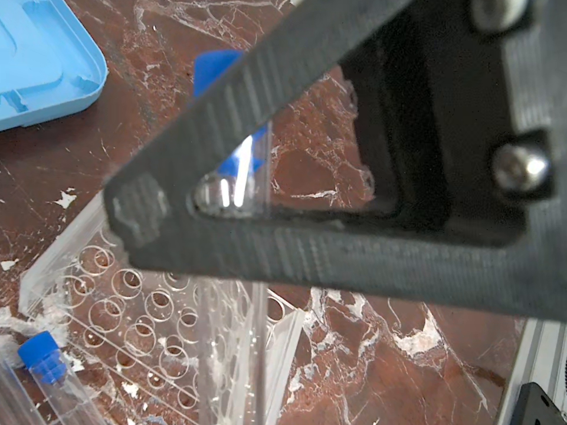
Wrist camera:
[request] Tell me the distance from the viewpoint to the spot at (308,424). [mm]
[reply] 239 millimetres from the camera.
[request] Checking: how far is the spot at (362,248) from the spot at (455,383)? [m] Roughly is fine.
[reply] It comes to 0.33 metres.
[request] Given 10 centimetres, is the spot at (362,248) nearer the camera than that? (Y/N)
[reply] Y.
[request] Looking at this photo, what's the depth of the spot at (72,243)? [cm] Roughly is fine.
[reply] Maybe 21 centimetres.
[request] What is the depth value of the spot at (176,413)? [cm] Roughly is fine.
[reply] Its depth is about 20 centimetres.
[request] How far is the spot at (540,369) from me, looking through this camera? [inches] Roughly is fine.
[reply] Estimated at 17 inches.
